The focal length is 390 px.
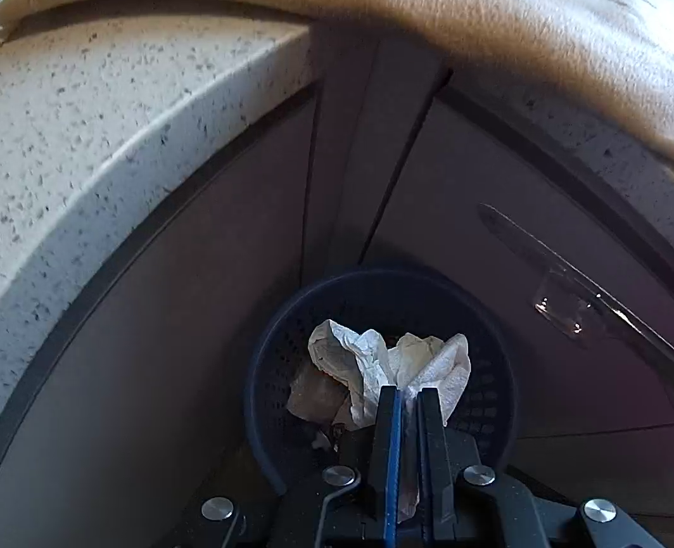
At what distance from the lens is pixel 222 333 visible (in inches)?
12.77

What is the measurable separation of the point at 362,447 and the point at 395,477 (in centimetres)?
1.9

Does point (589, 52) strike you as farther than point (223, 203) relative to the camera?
No

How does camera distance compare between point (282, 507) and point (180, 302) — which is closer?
point (282, 507)

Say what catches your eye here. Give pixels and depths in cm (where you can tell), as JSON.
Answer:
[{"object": "speckled countertop", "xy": [56, 109]}, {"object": "dark blue mesh waste basket", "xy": [277, 343]}, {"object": "crumpled white tissue", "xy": [385, 359], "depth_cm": 13.6}]

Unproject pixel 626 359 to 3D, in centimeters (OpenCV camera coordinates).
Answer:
(24.9, 7.2, 26.6)

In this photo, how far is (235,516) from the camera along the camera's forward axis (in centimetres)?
6.4

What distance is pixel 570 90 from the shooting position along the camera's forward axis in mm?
118

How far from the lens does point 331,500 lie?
70 mm

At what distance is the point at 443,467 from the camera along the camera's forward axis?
76mm

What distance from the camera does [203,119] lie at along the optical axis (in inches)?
4.44

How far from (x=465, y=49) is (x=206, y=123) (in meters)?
0.092

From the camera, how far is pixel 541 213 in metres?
0.229

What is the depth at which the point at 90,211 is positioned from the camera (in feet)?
0.305

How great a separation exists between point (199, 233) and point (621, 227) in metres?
0.243

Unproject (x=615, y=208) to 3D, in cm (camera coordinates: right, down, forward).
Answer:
(16.1, -4.3, 18.5)

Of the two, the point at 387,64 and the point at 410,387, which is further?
the point at 387,64

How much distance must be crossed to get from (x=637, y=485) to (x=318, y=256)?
624mm
